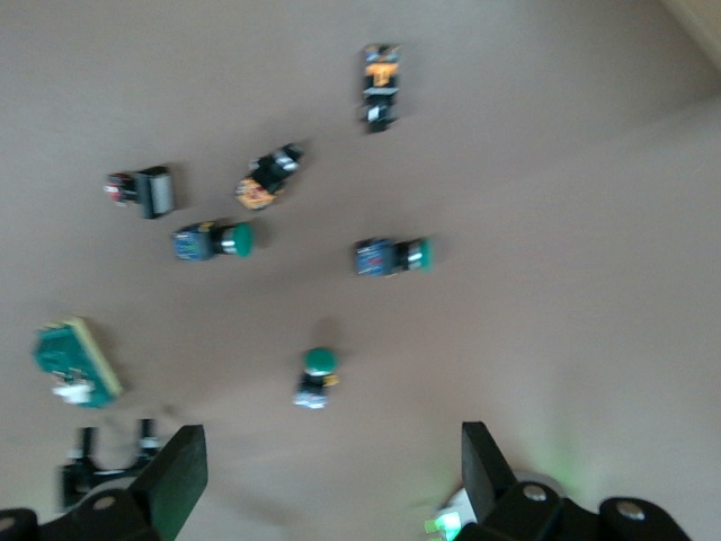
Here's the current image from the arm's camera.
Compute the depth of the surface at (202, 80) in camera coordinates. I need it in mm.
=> ~425 millimetres.
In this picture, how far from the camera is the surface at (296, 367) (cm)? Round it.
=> ~57 centimetres.
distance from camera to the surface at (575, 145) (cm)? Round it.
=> ~44 centimetres.
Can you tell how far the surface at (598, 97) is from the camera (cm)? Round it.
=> ~42 centimetres.
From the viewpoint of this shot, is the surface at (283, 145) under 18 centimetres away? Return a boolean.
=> False
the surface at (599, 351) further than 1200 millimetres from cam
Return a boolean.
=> False
